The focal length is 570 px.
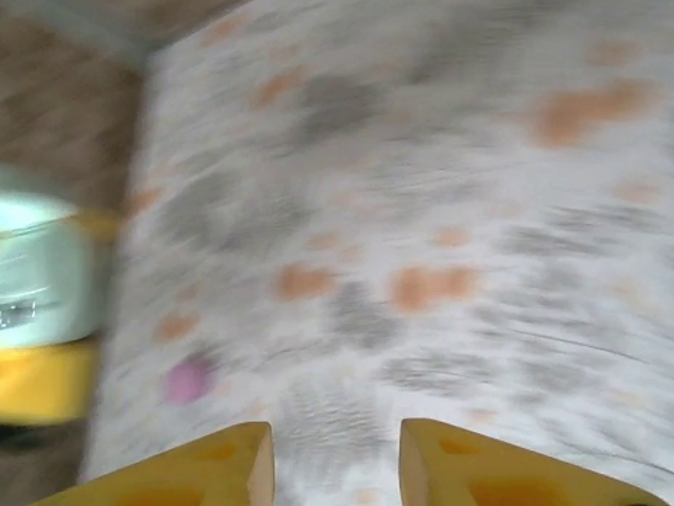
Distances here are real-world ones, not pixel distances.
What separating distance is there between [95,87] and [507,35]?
2.184 ft

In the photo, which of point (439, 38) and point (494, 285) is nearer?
point (494, 285)

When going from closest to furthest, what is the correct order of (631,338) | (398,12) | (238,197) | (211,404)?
1. (631,338)
2. (398,12)
3. (211,404)
4. (238,197)

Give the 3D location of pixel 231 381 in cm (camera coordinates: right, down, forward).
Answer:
(-11.0, 13.3, 59.5)

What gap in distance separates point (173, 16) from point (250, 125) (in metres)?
0.334

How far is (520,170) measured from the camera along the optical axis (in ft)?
1.391

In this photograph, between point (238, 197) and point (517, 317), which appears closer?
point (517, 317)

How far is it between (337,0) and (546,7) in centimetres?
25.5

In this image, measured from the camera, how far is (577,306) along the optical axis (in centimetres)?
37.7

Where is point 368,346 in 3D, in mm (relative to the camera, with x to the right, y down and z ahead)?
(26, 79, 486)

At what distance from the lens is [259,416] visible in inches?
21.93

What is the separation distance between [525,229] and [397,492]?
0.220m

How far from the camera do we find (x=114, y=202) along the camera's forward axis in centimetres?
88.3

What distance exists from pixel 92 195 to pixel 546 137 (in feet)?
2.263

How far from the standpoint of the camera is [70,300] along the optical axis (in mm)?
179

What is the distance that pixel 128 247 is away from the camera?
2.648 feet

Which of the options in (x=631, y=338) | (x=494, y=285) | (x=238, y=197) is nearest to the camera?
(x=631, y=338)

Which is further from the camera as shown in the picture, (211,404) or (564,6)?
(211,404)

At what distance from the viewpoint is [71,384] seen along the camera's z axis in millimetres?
196

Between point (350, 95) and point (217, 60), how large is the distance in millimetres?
280

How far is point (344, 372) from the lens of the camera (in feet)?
1.628

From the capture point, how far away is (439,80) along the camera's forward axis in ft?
1.617

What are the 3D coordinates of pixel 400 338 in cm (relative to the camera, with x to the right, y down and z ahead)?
(5.1, 6.9, 46.6)
